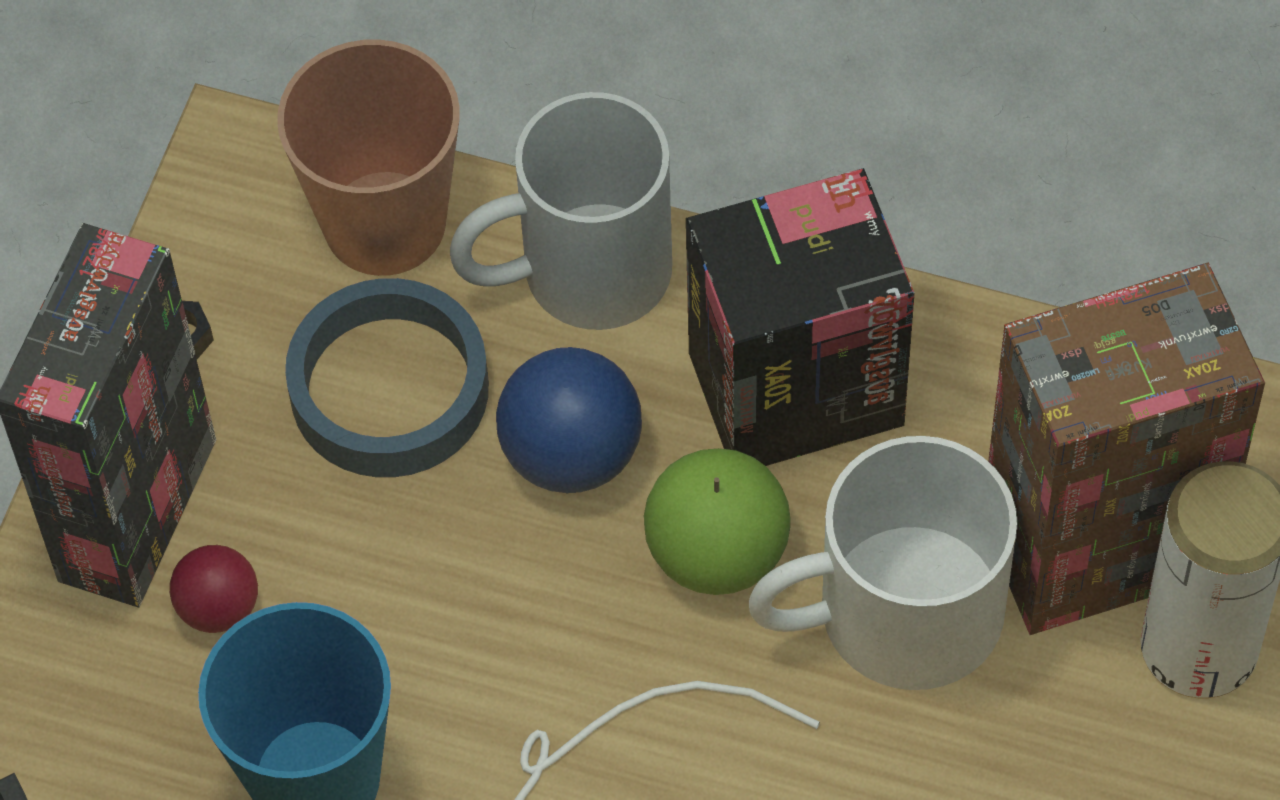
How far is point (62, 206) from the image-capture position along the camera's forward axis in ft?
9.008

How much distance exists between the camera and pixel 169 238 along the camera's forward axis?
6.195ft

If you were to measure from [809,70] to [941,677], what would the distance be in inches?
42.87

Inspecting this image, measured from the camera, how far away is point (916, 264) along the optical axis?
106.60 inches

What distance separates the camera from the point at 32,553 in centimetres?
180.9

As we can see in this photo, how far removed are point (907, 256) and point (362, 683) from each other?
1.067m

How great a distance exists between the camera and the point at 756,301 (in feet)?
5.646

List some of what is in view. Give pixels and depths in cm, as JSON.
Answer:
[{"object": "ball", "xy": [568, 420], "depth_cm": 176.4}]

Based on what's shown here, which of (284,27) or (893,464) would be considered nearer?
(893,464)

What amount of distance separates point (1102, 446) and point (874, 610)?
5.41 inches

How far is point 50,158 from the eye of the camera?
2765mm

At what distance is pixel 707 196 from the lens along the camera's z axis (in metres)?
2.738

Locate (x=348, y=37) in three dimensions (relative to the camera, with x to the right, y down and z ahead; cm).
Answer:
(-20.8, -25.8, 280.8)

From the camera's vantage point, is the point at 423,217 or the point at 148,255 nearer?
the point at 148,255

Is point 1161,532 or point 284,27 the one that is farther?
point 284,27

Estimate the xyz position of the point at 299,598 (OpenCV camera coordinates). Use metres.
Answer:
(-0.155, 0.090, 1.794)

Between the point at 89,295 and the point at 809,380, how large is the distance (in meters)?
0.324

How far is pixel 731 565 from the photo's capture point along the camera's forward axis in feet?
5.735
